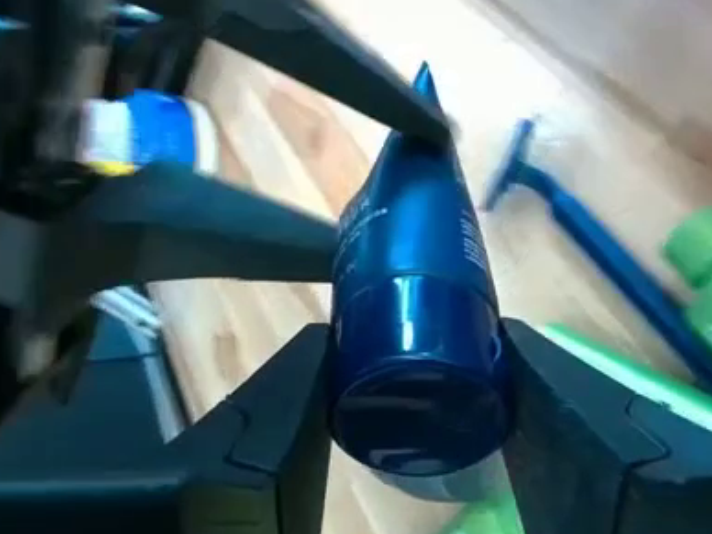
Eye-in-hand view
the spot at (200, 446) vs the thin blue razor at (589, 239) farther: The thin blue razor at (589, 239)
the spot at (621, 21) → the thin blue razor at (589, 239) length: 8.1 cm
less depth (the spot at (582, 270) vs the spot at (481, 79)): The spot at (582, 270)
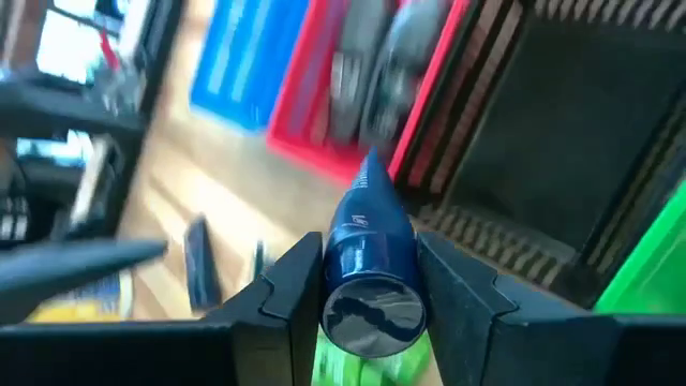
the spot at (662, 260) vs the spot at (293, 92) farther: The spot at (293, 92)
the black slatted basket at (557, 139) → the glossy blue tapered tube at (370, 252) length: 16.8 cm
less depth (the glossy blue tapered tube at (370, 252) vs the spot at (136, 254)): The glossy blue tapered tube at (370, 252)
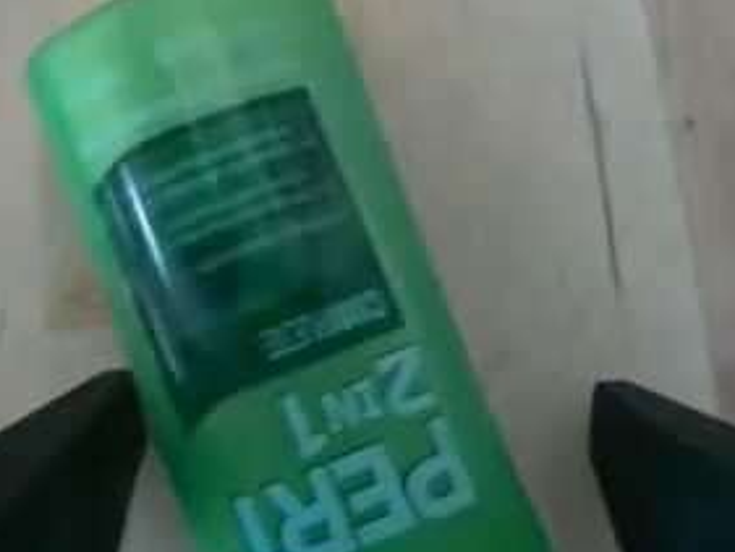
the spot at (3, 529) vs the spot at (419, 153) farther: The spot at (419, 153)
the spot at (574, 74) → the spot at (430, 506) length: 5.9 cm
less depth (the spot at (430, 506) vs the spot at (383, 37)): The spot at (430, 506)
